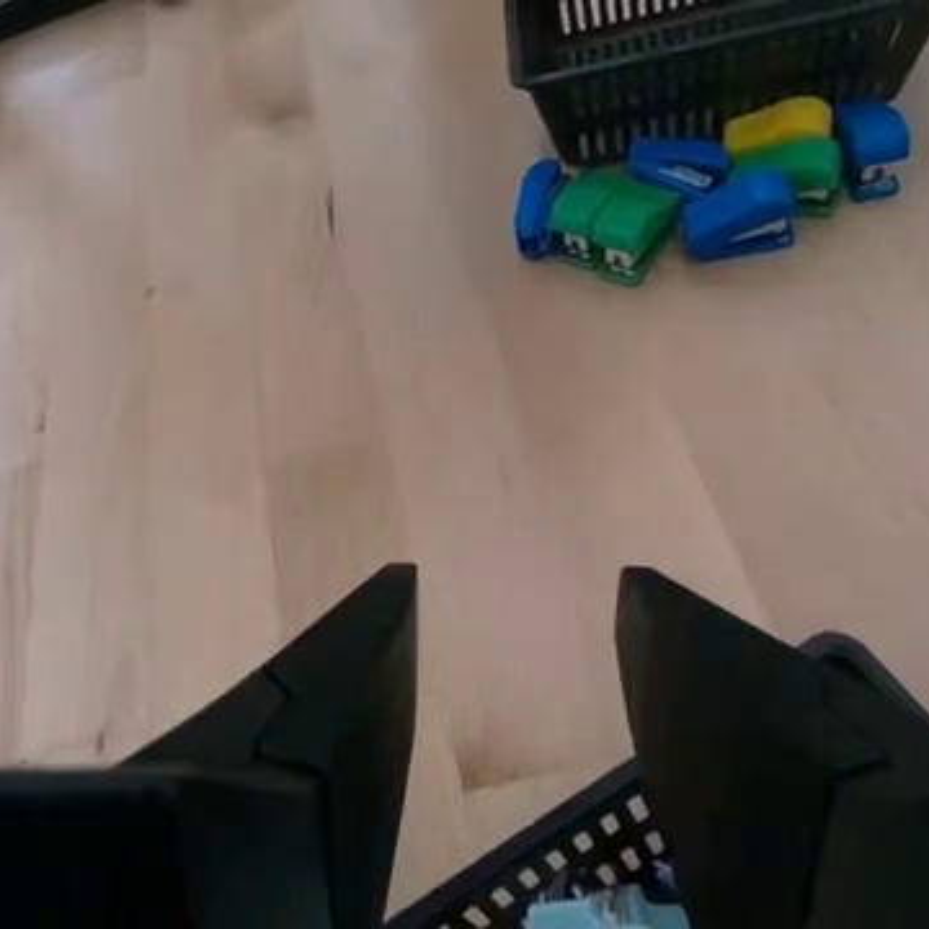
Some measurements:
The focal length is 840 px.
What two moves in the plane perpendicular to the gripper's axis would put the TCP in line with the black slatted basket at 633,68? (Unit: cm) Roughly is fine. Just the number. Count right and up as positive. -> 6, 8
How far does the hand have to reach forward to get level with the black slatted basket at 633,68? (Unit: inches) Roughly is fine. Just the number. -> 9
